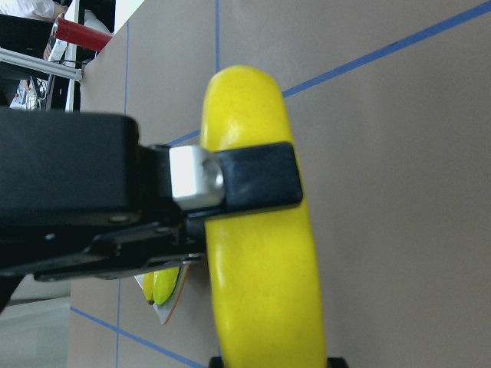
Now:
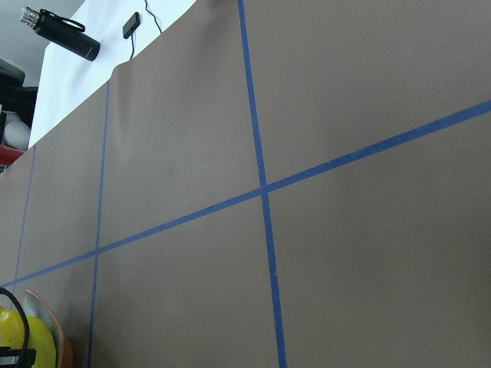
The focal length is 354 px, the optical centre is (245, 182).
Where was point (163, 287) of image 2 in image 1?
[316, 153]
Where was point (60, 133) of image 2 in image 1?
[156, 0]
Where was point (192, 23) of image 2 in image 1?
out of view
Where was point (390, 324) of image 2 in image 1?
out of view
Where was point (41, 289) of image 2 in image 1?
hidden
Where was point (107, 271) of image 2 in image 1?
hidden
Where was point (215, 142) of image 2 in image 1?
out of view
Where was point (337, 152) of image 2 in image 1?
out of view
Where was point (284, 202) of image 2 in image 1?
out of view
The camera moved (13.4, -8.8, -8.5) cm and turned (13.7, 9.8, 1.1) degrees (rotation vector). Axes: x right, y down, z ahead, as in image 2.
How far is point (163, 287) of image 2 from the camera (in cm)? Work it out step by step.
In image 1: (316, 153)
Lens distortion: small
With the camera's turn undone = (316, 153) rotated by (-13.7, -9.8, -1.1) degrees = (255, 237)
Shift in x = 255 - 163 = 92 px
Pixels from centre = 255 - 245 = 10 px
Depth = (focal length * move right - pixels from centre * move ahead) / shift = (354 * 13.4 - 10 * (-8.5)) / 92 = (4743.6 - (-85)) / 92 = 4828.6 / 92 = 52.5 cm
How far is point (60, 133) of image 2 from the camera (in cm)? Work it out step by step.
In image 1: (156, 0)
Lens distortion: small
With the camera's turn undone = (156, 0) rotated by (-13.7, -9.8, -1.1) degrees = (96, 92)
Shift in y = 92 - 133 = -41 px
Pixels from centre = 92 - 182 = -90 px
Depth = (focal length * move down - pixels from centre * move ahead) / shift = (354 * (-8.8) - (-90) * (-8.5)) / (-41) = (-3115.2 - 765) / (-41) = -3880.2 / (-41) = 94.6 cm
